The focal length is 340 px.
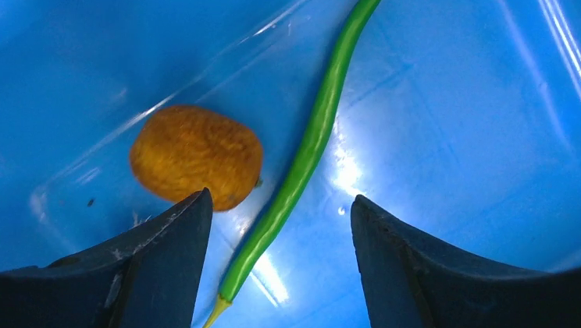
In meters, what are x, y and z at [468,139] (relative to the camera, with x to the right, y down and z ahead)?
(0.109, -0.015, 0.209)

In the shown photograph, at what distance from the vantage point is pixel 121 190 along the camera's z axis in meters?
0.206

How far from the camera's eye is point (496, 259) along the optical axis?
0.231 metres

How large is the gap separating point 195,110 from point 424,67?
0.431 feet

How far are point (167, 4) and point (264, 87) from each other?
6.8cm

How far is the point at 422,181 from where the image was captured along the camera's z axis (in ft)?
0.703

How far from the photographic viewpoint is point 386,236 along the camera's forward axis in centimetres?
9.7

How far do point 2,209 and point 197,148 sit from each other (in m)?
0.148

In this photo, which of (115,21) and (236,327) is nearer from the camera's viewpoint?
(115,21)

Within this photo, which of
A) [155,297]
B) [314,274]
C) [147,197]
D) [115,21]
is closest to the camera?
[155,297]

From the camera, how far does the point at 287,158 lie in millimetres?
204

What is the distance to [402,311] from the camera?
83mm

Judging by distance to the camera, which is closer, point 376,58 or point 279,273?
point 376,58

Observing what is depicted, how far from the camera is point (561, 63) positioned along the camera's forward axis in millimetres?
199

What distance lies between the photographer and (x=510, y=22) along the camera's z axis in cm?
19.1

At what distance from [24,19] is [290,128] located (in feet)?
0.518

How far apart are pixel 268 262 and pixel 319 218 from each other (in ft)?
0.151

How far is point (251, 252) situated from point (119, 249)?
0.418ft

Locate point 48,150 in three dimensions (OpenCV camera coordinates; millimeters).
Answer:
(-145, -8, 198)

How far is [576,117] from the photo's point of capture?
20.8 centimetres

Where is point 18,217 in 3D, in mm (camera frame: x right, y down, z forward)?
(-172, 34, 208)

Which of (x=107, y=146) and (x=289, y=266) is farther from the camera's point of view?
(x=289, y=266)

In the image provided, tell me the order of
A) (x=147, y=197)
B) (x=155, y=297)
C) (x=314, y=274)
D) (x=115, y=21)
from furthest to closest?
(x=314, y=274) > (x=147, y=197) > (x=115, y=21) > (x=155, y=297)
